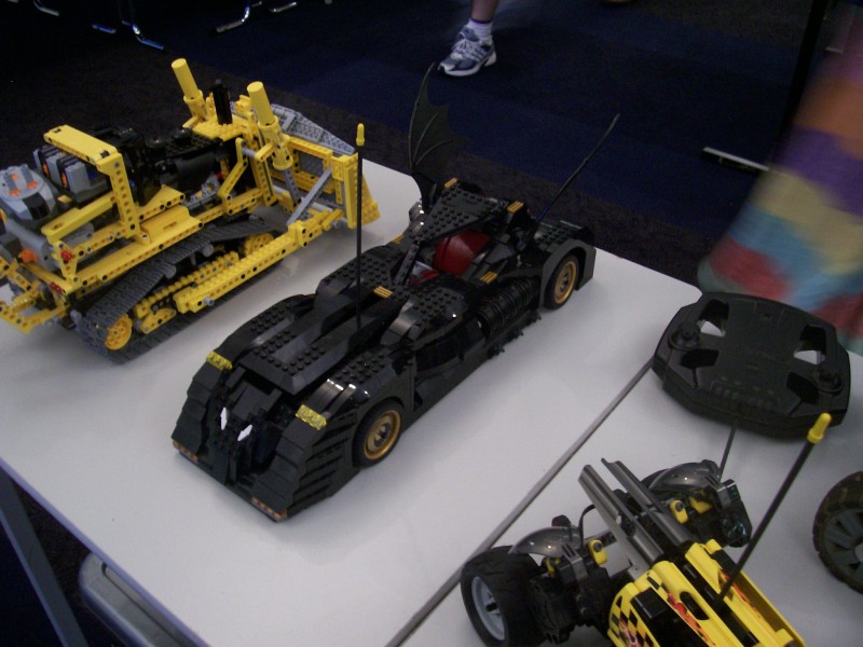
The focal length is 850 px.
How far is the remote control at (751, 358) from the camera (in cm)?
76.1
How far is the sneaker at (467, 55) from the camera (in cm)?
331.4
